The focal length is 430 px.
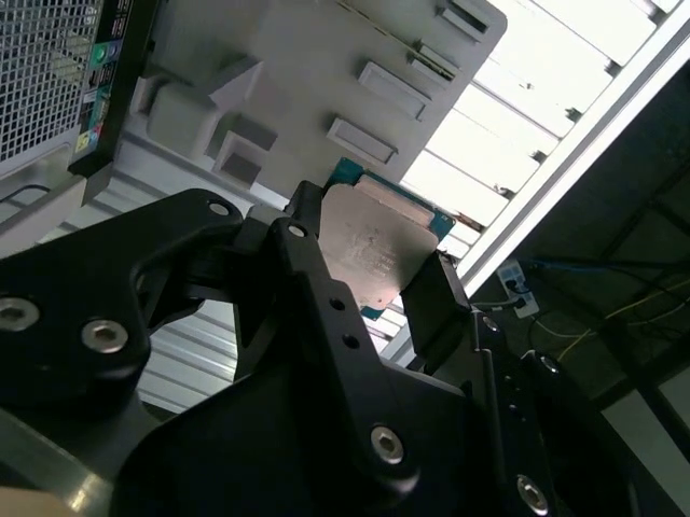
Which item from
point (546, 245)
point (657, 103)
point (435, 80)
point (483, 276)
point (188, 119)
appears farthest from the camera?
point (546, 245)

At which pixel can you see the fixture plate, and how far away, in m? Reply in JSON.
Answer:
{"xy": [312, 64], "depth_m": 0.321}

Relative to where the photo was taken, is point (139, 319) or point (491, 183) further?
point (491, 183)

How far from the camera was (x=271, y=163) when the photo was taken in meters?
0.363

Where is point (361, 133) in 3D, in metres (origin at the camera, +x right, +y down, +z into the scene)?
(0.014, -0.098, 0.337)

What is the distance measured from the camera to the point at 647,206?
120.6cm

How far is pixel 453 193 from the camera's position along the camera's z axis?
1.239 feet

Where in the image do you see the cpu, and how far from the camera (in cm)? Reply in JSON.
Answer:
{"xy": [377, 241], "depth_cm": 14.4}

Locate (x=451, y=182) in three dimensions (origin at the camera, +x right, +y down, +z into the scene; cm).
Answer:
(9.4, -6.4, 37.2)

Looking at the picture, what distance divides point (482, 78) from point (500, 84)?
0.016 m

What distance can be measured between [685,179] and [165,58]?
136.8cm

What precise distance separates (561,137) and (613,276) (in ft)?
3.940

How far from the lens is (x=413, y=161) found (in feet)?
1.171

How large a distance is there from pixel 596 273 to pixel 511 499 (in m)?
1.477

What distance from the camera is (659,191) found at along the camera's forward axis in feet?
3.948

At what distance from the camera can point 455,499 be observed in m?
0.067

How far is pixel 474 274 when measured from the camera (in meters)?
0.422

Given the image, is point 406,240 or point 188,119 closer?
point 406,240

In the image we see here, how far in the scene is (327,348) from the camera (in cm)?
7.3
